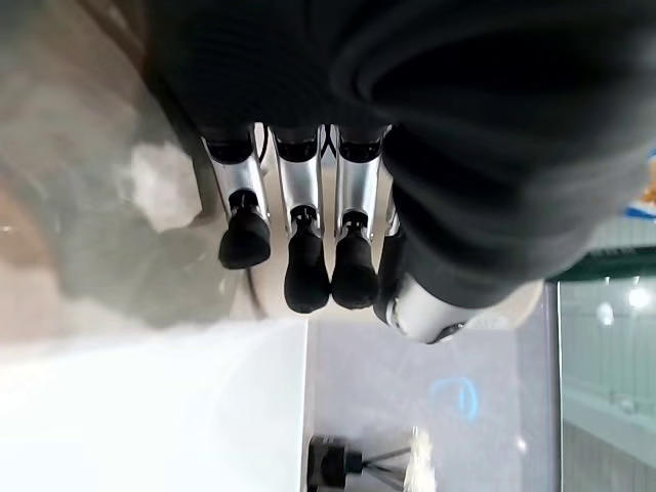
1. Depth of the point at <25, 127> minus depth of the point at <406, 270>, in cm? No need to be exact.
-4
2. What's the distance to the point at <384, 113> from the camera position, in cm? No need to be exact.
6
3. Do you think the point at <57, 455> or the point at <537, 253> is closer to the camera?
point at <537, 253>
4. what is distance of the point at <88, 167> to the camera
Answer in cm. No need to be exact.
8
